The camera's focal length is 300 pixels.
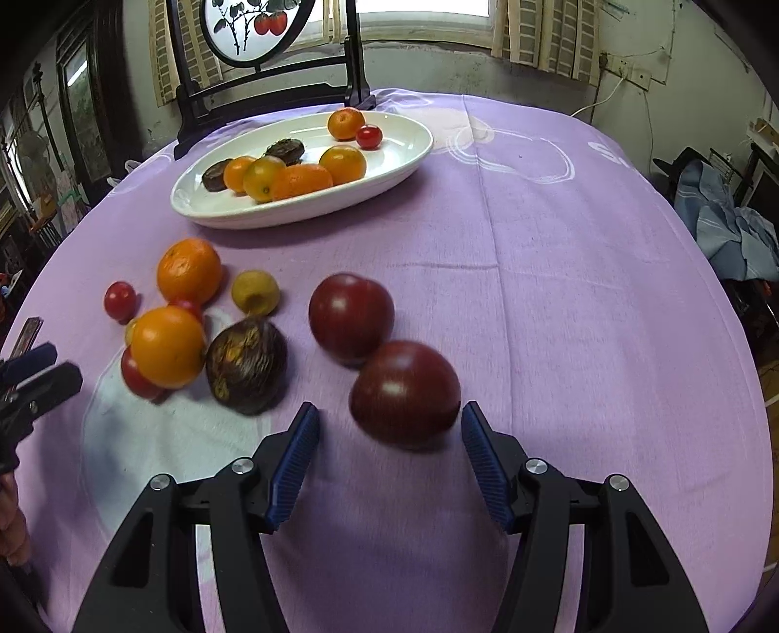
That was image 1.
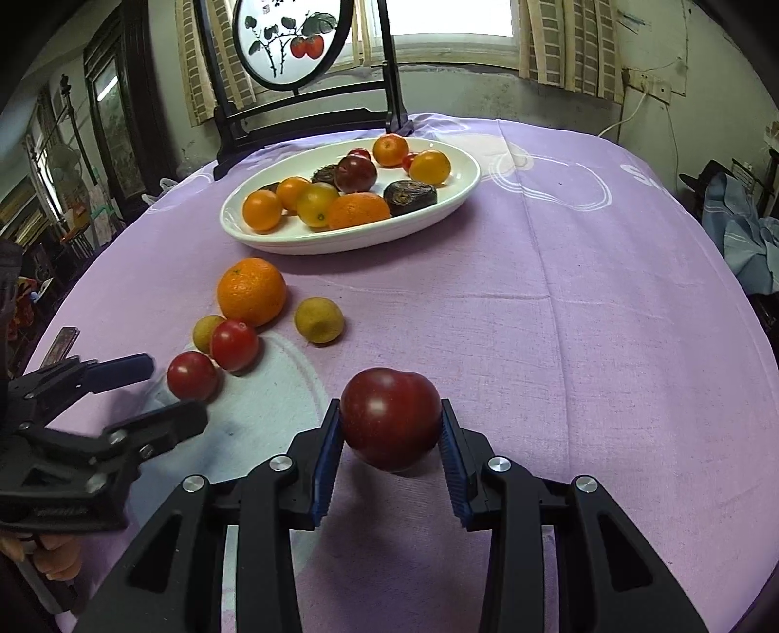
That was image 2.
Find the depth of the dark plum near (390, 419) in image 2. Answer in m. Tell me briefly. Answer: Maybe 0.096 meters.
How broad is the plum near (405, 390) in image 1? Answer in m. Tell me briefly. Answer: Around 0.038 meters across.
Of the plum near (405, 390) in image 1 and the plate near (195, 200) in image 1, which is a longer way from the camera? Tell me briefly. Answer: The plate, it's more distant.
